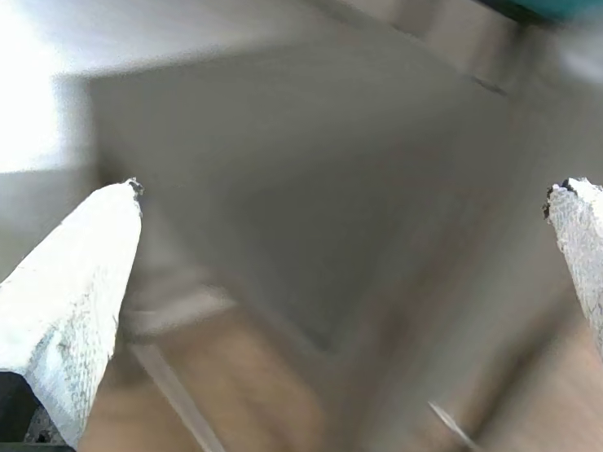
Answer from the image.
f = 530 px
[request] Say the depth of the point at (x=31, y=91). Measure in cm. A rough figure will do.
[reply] Somewhere near 148 cm.
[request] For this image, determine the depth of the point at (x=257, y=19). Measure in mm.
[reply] That's 2101 mm.
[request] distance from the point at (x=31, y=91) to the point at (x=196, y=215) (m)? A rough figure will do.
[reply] 1.33 m
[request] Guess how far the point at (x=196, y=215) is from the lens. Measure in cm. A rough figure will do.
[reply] I'd estimate 40 cm.
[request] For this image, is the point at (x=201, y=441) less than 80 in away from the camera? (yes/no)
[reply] yes
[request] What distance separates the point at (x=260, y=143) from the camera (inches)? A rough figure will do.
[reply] About 19 in from the camera.
